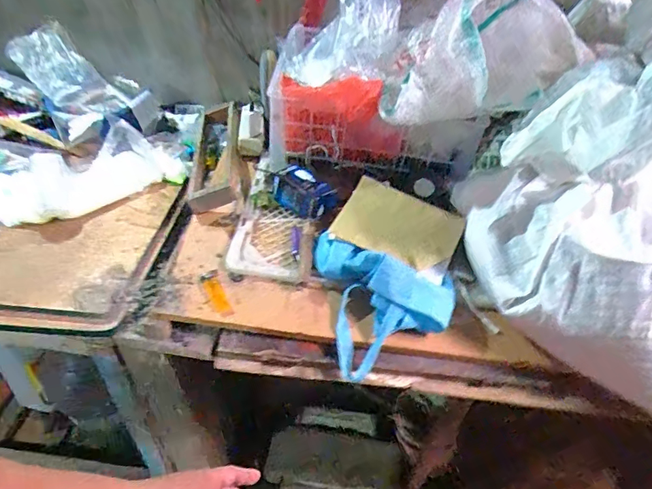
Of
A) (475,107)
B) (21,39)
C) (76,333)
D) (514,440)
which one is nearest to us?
(76,333)

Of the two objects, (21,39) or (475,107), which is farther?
(21,39)

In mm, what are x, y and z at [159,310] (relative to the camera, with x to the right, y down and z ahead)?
(-256, 102, 703)

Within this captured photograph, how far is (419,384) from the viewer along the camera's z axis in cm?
71.8

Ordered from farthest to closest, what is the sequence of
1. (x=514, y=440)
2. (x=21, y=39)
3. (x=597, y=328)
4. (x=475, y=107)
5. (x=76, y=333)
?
(x=514, y=440) > (x=21, y=39) > (x=475, y=107) > (x=76, y=333) > (x=597, y=328)

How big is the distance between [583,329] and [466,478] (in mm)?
802

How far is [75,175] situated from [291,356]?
0.628 metres

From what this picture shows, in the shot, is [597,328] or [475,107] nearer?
[597,328]

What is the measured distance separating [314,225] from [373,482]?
818mm

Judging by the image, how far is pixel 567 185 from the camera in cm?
72.3

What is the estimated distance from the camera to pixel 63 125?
0.979 metres

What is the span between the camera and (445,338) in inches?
28.54

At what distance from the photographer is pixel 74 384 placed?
1.204 m

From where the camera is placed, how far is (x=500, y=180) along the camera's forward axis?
2.728ft

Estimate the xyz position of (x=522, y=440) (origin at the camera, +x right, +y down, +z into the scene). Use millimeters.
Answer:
(530, 526, 1233)

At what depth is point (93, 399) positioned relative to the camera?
1.242m

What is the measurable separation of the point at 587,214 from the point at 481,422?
806 millimetres

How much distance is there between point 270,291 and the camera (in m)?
0.752

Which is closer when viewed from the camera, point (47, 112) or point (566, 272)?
point (566, 272)

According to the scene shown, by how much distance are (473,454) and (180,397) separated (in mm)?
823

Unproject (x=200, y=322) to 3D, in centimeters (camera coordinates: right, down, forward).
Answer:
(-19.5, 12.1, 71.1)

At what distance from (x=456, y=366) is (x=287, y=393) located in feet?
2.399

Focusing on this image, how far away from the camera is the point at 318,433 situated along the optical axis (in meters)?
1.309
